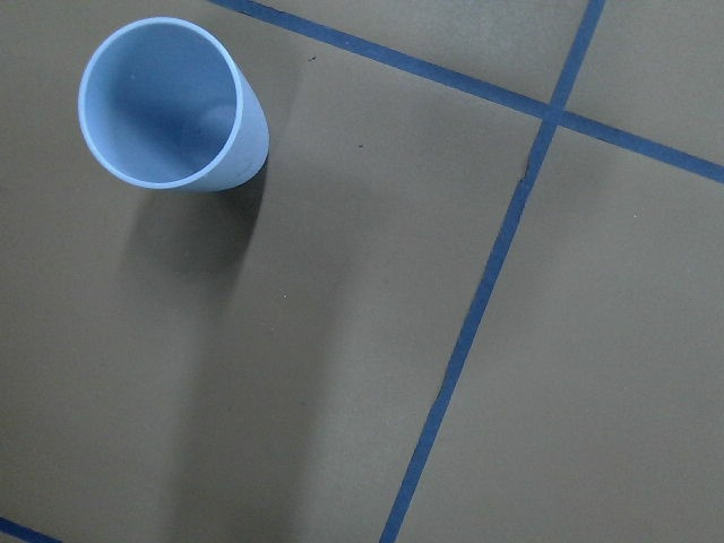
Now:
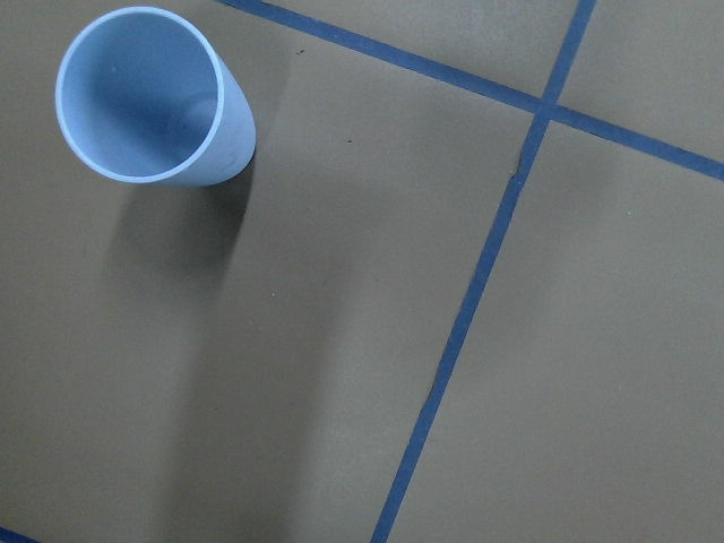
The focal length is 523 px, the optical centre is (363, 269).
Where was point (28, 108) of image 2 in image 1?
[46, 113]
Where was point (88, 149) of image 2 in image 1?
[109, 155]
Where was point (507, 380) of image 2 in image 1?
[515, 381]
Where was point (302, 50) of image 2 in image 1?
[314, 57]
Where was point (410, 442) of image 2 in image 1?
[419, 442]
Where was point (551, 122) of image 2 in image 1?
[559, 127]
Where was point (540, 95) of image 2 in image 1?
[547, 101]
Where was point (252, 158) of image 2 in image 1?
[265, 164]
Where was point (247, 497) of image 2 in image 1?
[259, 495]
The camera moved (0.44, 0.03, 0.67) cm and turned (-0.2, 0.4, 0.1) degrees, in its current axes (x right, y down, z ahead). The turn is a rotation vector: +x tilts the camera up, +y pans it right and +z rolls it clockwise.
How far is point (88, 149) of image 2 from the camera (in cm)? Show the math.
In image 1: (109, 155)
Lens distortion: small
With the camera's turn undone = (109, 155) rotated by (0.2, -0.4, -0.1) degrees = (104, 153)
Disparity in x = 104 − 88 = 16 px
Pixels from centre = 104 − 363 = -259 px
Depth = (focal length × move right − pixels from centre × move ahead) ÷ disparity = (523 × 0.44 − (-259) × 0.67) ÷ 16 = (230.12 − (-173.53)) ÷ 16 = 403.65 ÷ 16 = 25.2 cm
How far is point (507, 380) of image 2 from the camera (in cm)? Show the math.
In image 1: (515, 381)
Lens distortion: small
With the camera's turn undone = (515, 381) rotated by (0.2, -0.4, -0.1) degrees = (511, 379)
Disparity in x = 511 − 507 = 4 px, too small to triangulate
Depth by eye ≈ 33.9 cm
